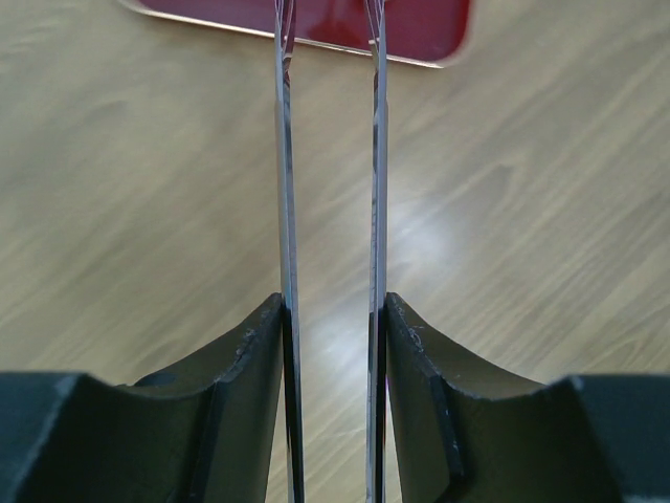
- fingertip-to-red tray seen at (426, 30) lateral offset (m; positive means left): -0.066
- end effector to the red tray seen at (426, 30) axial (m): 0.227
